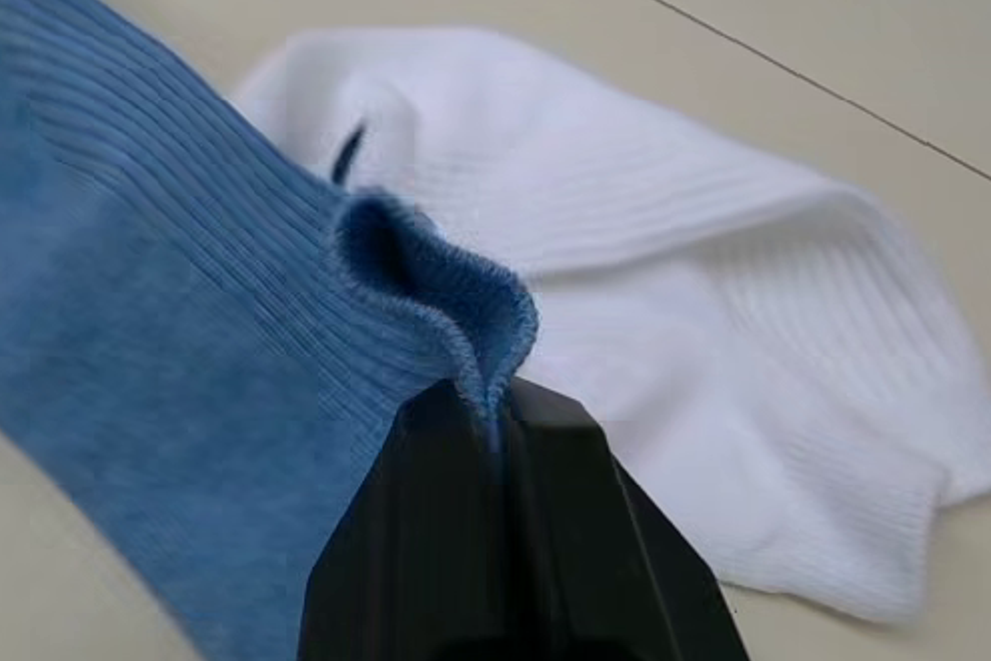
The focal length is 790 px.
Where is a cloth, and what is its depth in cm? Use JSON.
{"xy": [767, 349], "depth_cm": 15.1}
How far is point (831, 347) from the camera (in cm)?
15.2
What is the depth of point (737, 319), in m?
0.155
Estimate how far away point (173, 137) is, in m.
0.148
